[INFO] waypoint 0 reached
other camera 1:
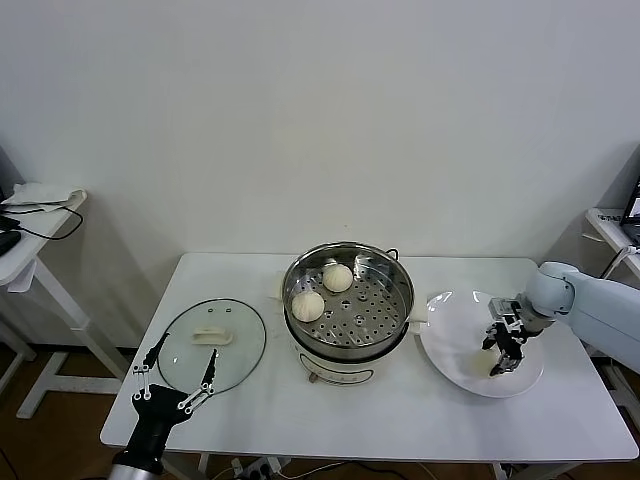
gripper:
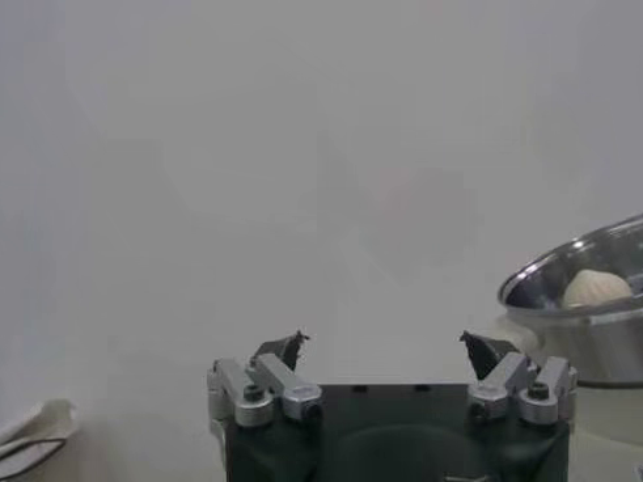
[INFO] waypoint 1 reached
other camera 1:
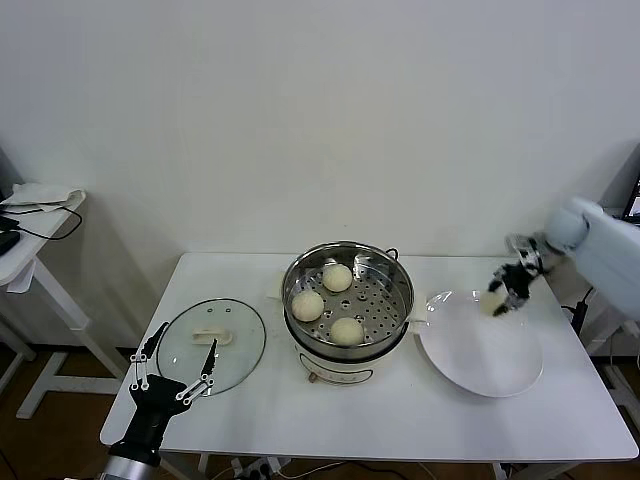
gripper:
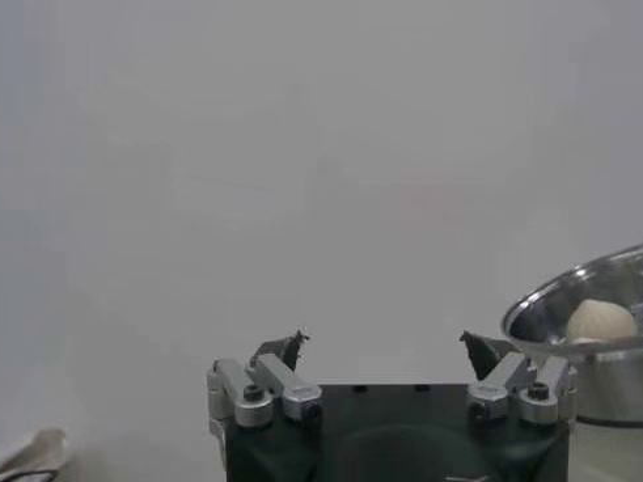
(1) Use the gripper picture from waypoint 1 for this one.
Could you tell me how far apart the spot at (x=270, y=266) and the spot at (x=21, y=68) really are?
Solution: My estimate is 47.9 cm.
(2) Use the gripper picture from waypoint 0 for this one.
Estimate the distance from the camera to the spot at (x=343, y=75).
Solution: Estimated at 70.0 cm.
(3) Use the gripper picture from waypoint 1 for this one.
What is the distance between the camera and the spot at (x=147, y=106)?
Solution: Maybe 69.8 cm.
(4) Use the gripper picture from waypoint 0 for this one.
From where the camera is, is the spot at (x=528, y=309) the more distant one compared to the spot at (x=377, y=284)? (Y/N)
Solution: N
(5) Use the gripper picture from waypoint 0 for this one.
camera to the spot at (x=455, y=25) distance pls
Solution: Roughly 70.0 cm from the viewpoint.
